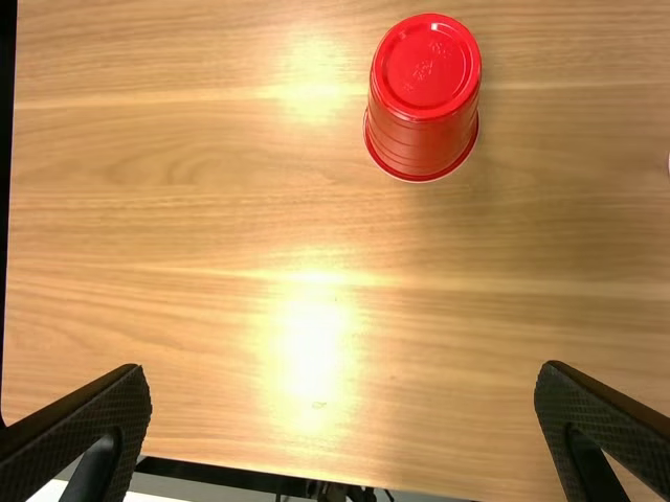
how far away is the spot at (416, 277) from the spot at (522, 135)
Report lengths in centimetres. -> 14 centimetres
Find the distance between the spot at (653, 289) and the camera. Report lengths in centimetres. -> 31 centimetres
From the spot at (653, 289), how far is the spot at (114, 140)? Report lengths in centimetres. -> 49 centimetres
Looking at this photo, is the spot at (71, 430) farther from the camera than the spot at (572, 173)? -> no
